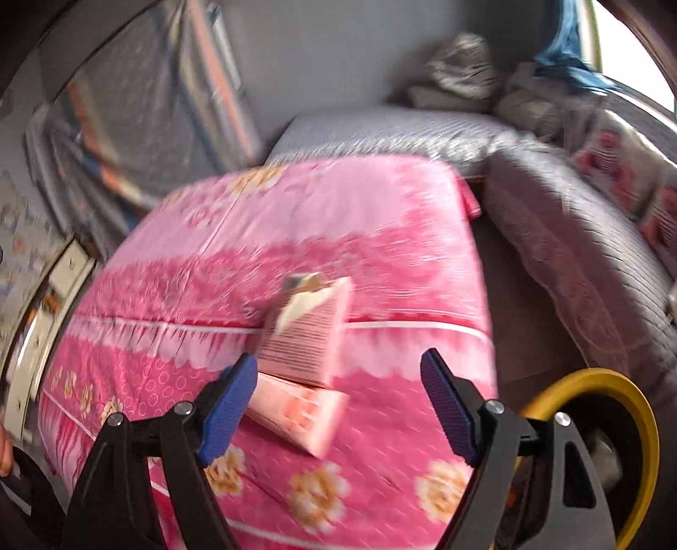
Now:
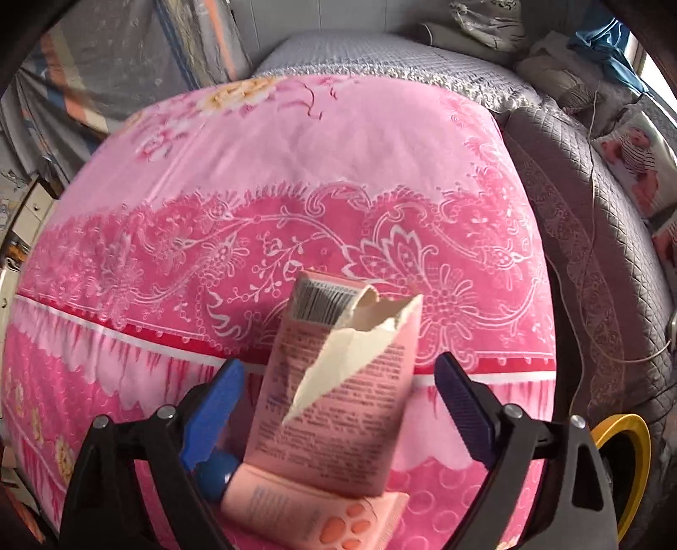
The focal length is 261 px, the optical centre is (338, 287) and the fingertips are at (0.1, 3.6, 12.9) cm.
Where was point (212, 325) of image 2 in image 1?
[242, 313]
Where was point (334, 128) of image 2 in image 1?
[318, 201]
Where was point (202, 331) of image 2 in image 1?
[236, 316]
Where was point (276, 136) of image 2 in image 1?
[282, 211]
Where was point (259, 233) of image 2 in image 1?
[271, 266]
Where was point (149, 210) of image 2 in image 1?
[201, 258]
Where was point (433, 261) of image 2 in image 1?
[367, 266]
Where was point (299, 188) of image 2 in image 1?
[294, 241]
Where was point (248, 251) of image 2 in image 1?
[264, 275]
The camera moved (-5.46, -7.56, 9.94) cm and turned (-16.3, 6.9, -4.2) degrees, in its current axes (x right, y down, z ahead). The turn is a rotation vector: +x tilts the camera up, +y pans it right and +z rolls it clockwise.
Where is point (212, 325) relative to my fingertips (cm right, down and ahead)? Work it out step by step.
Match in image 1: (242, 313)
Lens distortion: small
Without the rotation = (242, 313) rotated by (16.3, -6.9, 4.2) degrees = (203, 229)
Parallax in y = 229 - 325 = -96 px
Pixels from centre = 229 - 287 = -58 px
Depth = (focal length * move down - pixels from centre * move ahead) / parallax = (261 * (-7.56) - (-58) * 9.94) / (-96) = (-1973.16 - (-576.52)) / (-96) = -1396.64 / (-96) = 14.5 cm
Right of the camera: about -7.8 cm
Down from the camera: about 2.4 cm
Offset = (right, down, depth) - fingertips = (-7.8, 2.4, 14.5) - (0.1, 3.6, 12.9) = (-7.9, -1.2, 1.6) cm
Between the fingers? no
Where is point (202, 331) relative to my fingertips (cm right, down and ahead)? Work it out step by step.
Match in image 1: (236, 316)
Lens distortion: large, but it mostly cancels out here
Without the rotation = (236, 316) rotated by (16.3, -6.9, 4.2) degrees = (197, 231)
Parallax in y = 231 - 331 = -100 px
Pixels from centre = 231 - 287 = -56 px
Depth = (focal length * move down - pixels from centre * move ahead) / parallax = (261 * (-7.56) - (-56) * 9.94) / (-100) = (-1973.16 - (-556.64)) / (-100) = -1416.52 / (-100) = 14.2 cm
Right of the camera: about -8.4 cm
Down from the camera: about 2.6 cm
Offset = (right, down, depth) - fingertips = (-8.4, 2.6, 14.2) - (0.1, 3.6, 12.9) = (-8.5, -1.0, 1.3) cm
Between the fingers? no
